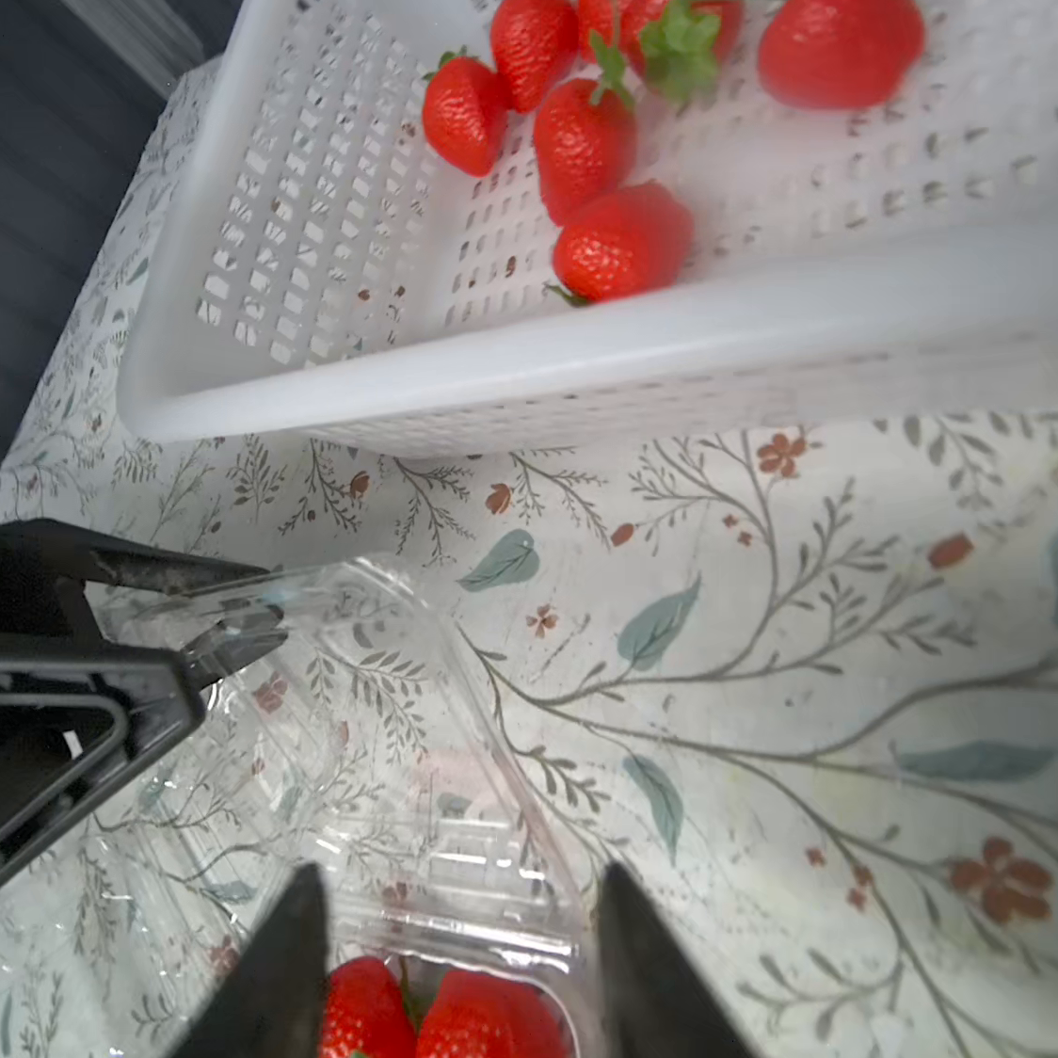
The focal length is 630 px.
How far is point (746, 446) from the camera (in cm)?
19.3
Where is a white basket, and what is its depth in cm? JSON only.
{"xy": [957, 292], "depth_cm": 8.0}
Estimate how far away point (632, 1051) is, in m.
0.063
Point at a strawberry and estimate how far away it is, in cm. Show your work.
Position in the image: (468, 95)
Opposite edges: (423, 103), (506, 124)
Apparent span = sqrt((506 - 423)^2 + (124 - 103)^2) = 86 px
Real span ≈ 3.5 cm
Depth = focal length * real span / apparent span = 630 * 3.5 / 86 = 25.6 cm
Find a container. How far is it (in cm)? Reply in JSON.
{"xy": [348, 766], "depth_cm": 24.1}
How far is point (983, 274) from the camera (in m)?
0.079
